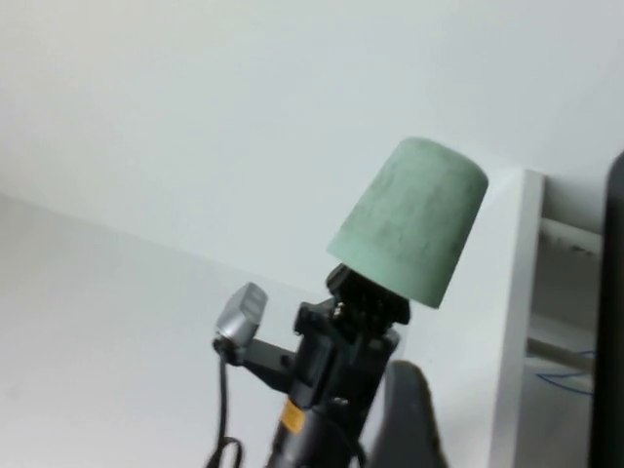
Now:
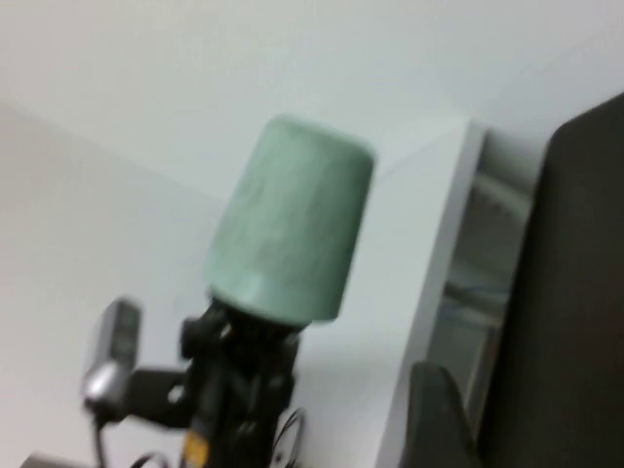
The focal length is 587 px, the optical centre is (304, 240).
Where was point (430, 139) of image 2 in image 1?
[494, 192]
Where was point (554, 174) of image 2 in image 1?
[616, 197]
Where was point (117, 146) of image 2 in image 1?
[213, 251]
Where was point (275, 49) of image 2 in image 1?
[333, 132]
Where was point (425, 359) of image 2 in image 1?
[518, 402]
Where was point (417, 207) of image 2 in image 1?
[491, 256]
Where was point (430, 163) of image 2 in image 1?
[497, 213]
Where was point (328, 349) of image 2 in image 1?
hidden
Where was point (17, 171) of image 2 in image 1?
[129, 283]
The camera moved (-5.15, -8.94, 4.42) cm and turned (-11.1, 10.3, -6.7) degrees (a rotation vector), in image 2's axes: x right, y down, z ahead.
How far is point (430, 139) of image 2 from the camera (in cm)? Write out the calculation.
Match in image 1: (494, 192)
Lens distortion: small
Without the rotation = (494, 192) rotated by (11.1, -10.3, 6.7) degrees = (397, 95)
Shift in y = 95 - 139 = -44 px
Pixels from centre = 95 - 240 = -145 px
Depth = (focal length * move down - pixels from centre * move ahead) / shift = (587 * (-8.94) - (-145) * 4.42) / (-44) = (-5247.78 - (-640.9)) / (-44) = -4606.88 / (-44) = 104.7 cm
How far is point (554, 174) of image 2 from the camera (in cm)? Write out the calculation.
Match in image 1: (616, 197)
Lens distortion: small
Without the rotation = (616, 197) rotated by (11.1, -10.3, 6.7) degrees = (507, 117)
Shift in y = 117 - 174 = -57 px
Pixels from centre = 117 - 240 = -123 px
Depth = (focal length * move down - pixels from centre * move ahead) / shift = (587 * (-8.94) - (-123) * 4.42) / (-57) = (-5247.78 - (-543.66)) / (-57) = -4704.12 / (-57) = 82.5 cm
